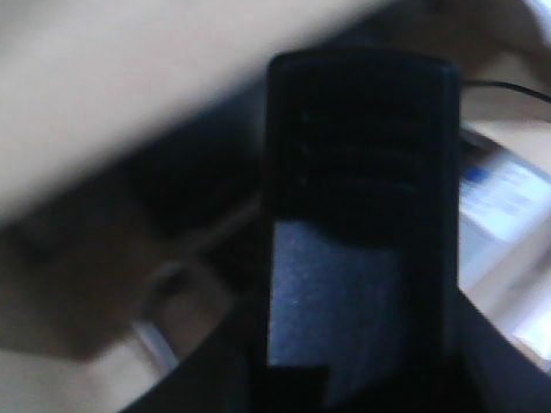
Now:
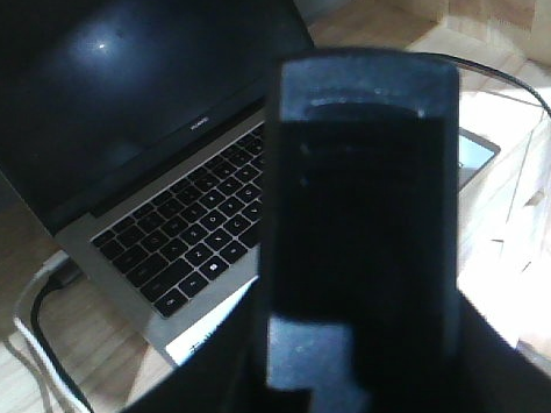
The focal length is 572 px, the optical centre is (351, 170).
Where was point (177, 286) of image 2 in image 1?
hidden
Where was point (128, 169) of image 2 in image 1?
[228, 182]
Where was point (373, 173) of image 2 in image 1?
moved
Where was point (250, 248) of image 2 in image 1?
hidden
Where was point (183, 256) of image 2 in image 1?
hidden
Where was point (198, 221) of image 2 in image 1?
hidden
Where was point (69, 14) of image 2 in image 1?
hidden
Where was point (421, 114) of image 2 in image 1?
moved
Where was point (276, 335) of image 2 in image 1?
moved
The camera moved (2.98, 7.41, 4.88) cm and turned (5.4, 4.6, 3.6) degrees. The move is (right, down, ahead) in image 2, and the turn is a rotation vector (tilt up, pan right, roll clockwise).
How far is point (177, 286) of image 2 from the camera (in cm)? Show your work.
Same point in image 1: hidden, so can't triangulate
Estimated depth ≈ 42.3 cm
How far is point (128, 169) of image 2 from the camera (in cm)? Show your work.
Same point in image 1: (228, 182)
Lens distortion: small
With the camera's turn undone = (228, 182) rotated by (-5.4, -4.6, -3.6) degrees = (181, 246)
Disparity in y = 246 - 169 = 77 px
Pixels from centre = 246 - 170 = 76 px
Depth = (focal length × move down - pixels from centre × move ahead) / disparity = (572 × 7.41 - 76 × 4.88) / 77 = (4238.52 - 370.88) / 77 = 3867.64 / 77 = 50.2 cm
